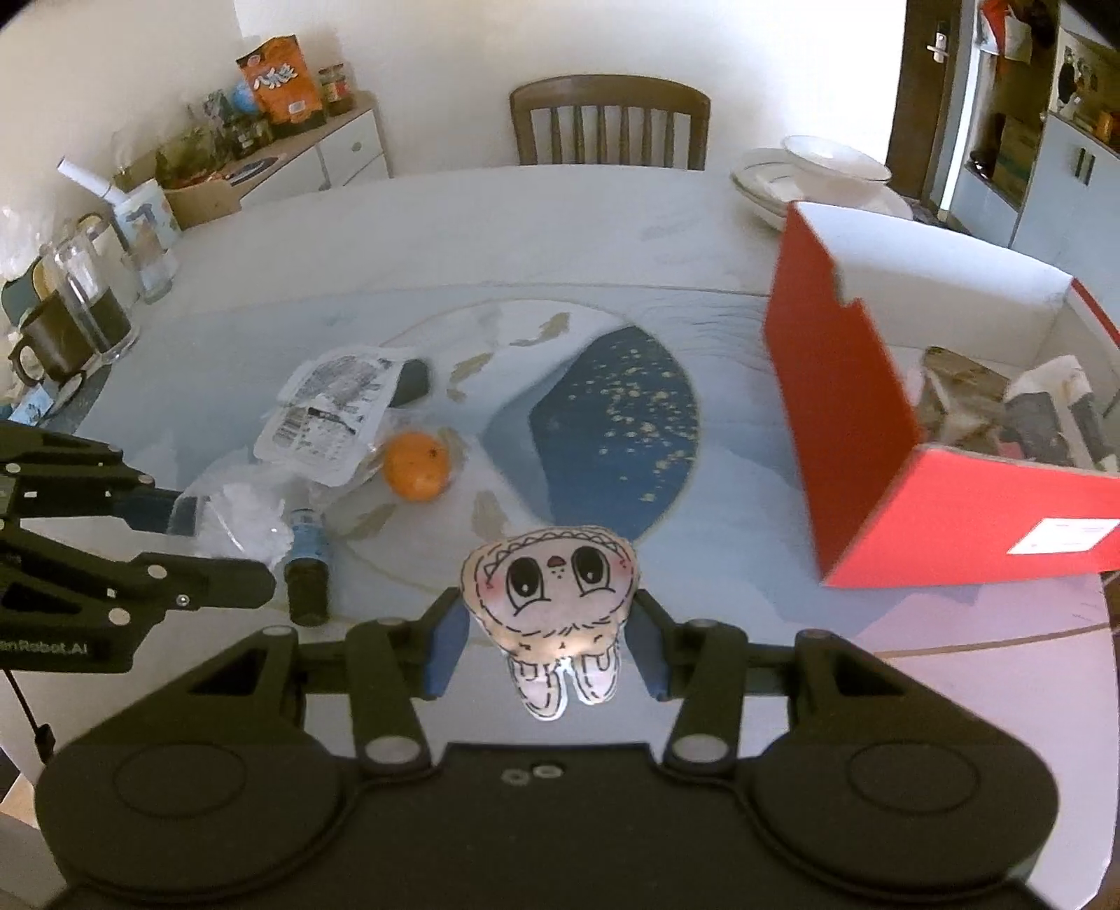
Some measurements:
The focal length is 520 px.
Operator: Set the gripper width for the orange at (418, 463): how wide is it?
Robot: 3.6 cm
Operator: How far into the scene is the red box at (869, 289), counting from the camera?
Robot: 30.0 cm
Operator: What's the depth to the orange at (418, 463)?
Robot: 26.0 cm
